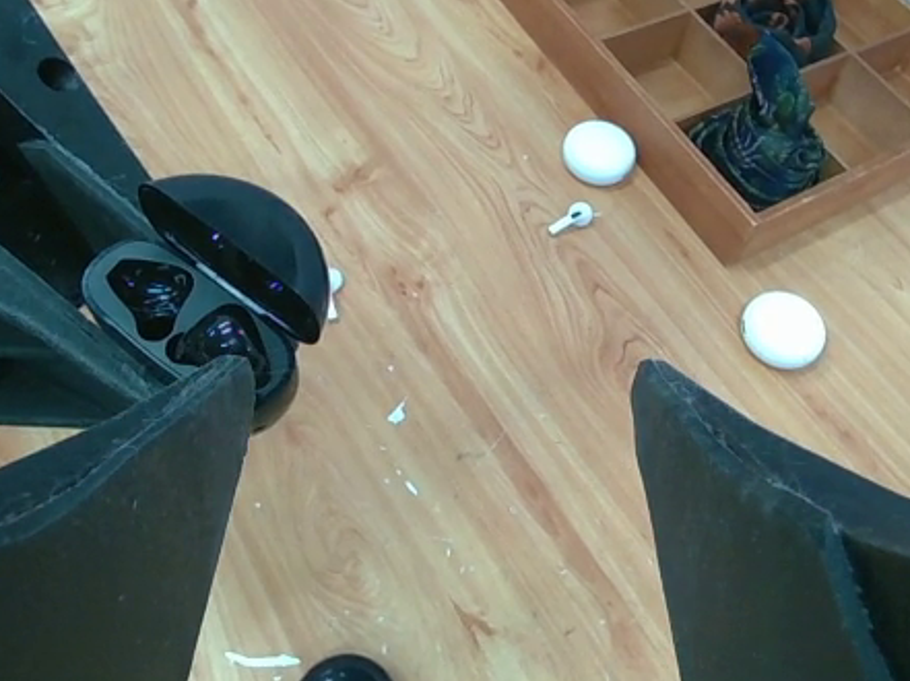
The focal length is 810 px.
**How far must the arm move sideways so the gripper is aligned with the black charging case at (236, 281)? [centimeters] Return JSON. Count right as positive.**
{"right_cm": -4.1}

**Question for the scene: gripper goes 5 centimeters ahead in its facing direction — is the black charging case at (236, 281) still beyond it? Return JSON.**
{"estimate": false}

